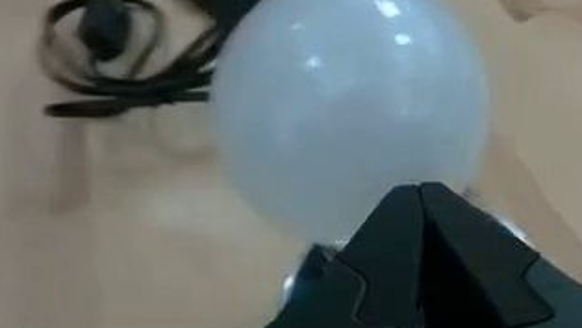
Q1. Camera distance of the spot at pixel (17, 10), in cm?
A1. Approximately 42.1 centimeters.

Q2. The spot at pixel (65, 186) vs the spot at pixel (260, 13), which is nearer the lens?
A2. Should be the spot at pixel (260, 13).

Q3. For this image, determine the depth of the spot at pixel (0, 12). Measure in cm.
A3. About 42.4 centimeters.

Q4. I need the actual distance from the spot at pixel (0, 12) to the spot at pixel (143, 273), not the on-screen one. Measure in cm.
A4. It comes to 25.0 centimeters.

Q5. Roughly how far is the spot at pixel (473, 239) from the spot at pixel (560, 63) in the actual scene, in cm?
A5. ~23.1 centimeters

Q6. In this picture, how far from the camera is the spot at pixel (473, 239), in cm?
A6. Roughly 8.0 centimeters from the viewpoint.

